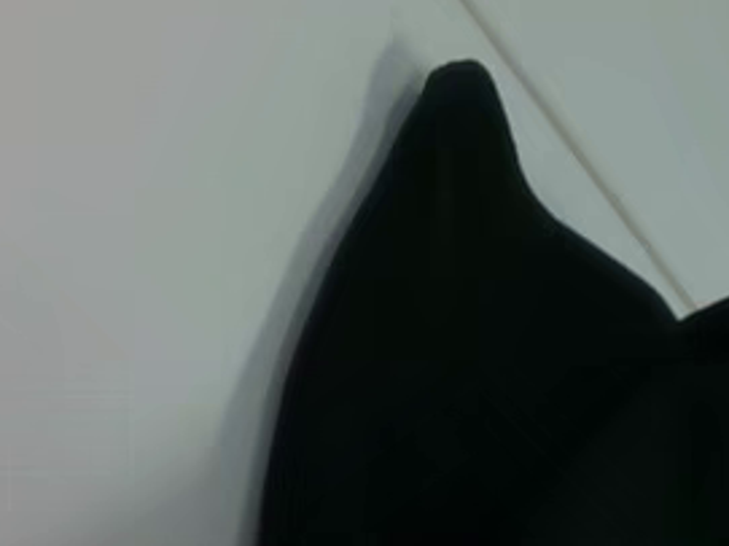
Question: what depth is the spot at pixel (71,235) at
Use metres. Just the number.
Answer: 0.216

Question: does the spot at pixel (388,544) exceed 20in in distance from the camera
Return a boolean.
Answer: False

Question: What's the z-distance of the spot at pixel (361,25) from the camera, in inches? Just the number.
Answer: 11.9

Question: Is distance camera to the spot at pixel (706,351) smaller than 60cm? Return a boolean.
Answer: True

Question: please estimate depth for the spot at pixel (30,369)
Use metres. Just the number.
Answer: 0.201

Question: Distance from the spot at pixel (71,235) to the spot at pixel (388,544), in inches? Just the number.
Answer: 2.5

